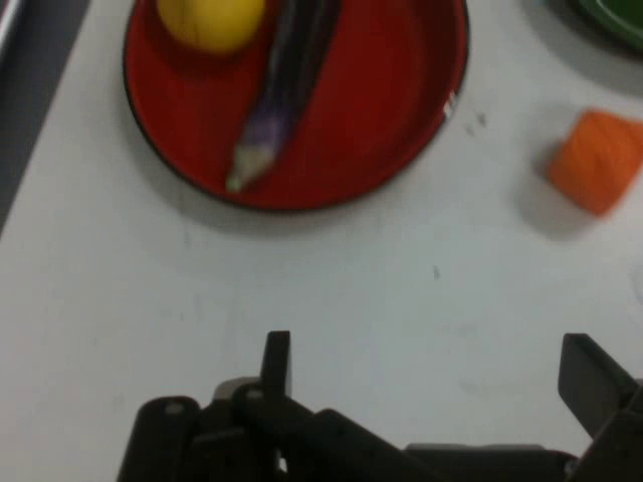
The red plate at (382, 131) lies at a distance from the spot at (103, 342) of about 24.8 centimetres.
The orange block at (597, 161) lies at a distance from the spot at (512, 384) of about 14.9 centimetres.
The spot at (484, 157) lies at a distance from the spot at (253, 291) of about 18.9 centimetres.
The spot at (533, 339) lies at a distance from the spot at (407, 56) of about 21.8 centimetres.
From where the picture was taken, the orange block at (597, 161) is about 36.3 centimetres away.
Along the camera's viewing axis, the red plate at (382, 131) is 43.5 centimetres out.
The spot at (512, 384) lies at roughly 39.6 centimetres from the camera.
